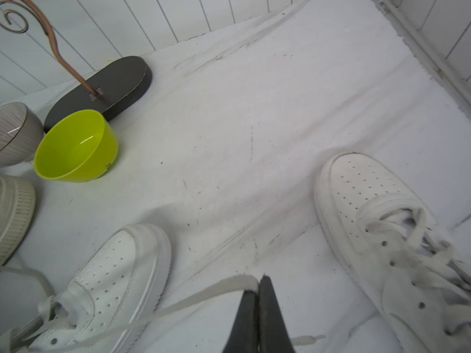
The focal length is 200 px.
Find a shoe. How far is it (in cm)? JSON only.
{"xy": [447, 309], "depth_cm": 10.9}
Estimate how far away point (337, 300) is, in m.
0.199
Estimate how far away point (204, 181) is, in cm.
28.3
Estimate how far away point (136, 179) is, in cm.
30.5
